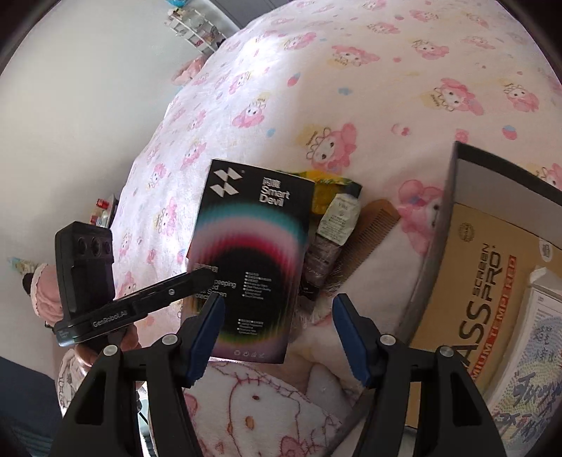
Which side of the photo is the wooden comb on, right or left? Format: JSON
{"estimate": "right"}
Which way should the camera pan to bring the wooden comb to the middle of the frame: left or right? Format: JSON
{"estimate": "right"}
